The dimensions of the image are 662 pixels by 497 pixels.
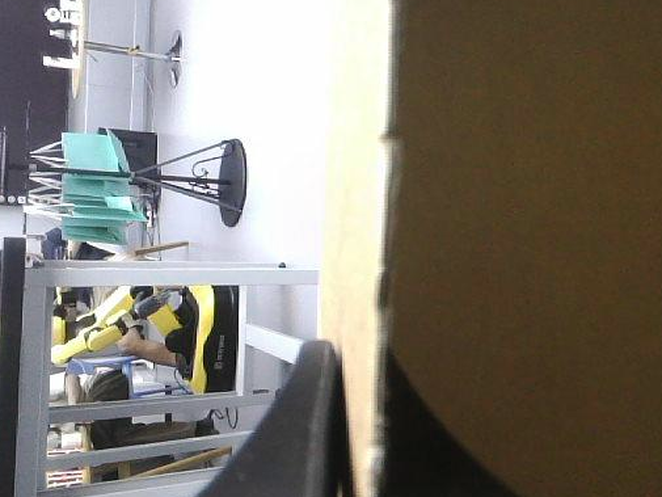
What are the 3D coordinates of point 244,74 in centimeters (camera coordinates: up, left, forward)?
(103.0, 51.0, 379.1)

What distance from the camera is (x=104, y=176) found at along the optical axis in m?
3.391

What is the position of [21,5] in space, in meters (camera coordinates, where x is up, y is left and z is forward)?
(1.834, 2.330, 4.898)

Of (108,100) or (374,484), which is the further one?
(108,100)

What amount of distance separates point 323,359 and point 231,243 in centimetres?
375.3

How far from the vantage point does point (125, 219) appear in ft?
11.251

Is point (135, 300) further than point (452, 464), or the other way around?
point (135, 300)

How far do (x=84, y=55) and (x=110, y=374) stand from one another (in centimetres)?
268.0

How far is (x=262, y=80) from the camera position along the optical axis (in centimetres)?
355.2

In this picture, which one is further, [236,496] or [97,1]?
[97,1]

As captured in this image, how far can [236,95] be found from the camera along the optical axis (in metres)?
3.877

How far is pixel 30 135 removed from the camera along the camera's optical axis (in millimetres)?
4813

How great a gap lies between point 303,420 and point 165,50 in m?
5.506

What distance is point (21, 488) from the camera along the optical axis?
5.030ft

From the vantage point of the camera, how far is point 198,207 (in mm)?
4367

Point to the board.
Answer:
(556,199)

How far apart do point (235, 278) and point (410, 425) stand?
2099 millimetres

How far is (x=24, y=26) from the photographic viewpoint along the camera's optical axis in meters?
4.882
